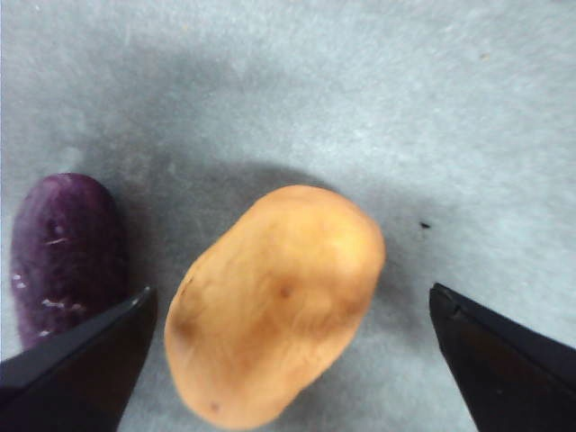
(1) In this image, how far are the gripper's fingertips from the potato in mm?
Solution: 11 mm from the fingertips.
